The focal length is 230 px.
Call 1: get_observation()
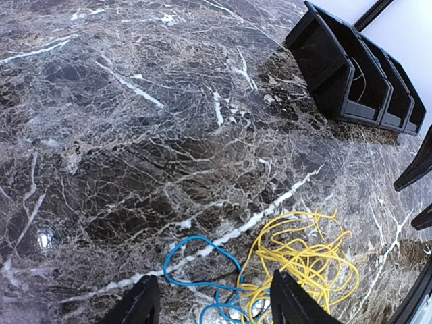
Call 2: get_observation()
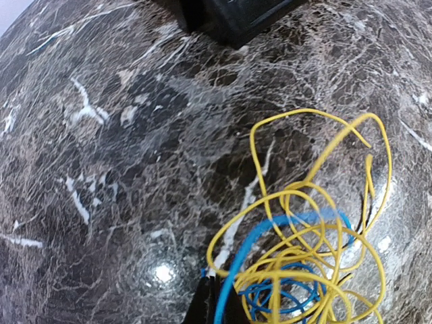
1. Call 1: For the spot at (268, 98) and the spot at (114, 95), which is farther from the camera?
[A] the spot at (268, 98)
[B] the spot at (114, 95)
A
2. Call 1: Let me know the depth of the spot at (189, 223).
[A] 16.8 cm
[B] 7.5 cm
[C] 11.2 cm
A
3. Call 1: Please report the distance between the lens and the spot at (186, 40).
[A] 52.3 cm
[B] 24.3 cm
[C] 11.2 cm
B
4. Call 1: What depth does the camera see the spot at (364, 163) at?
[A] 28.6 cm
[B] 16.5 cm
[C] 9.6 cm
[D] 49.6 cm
A
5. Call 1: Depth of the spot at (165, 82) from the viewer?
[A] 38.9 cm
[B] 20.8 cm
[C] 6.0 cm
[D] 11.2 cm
B
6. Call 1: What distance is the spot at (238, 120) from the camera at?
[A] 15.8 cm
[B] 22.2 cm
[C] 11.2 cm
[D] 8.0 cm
B
